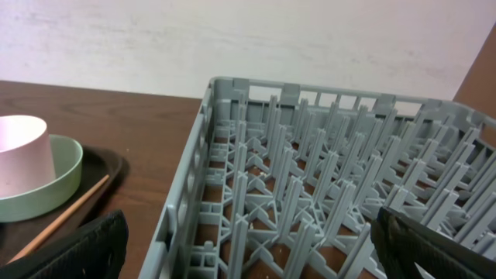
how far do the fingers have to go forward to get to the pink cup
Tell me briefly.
Something like 0.142 metres.

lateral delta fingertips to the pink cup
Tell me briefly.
For the pink cup: 0.218 metres to the left.

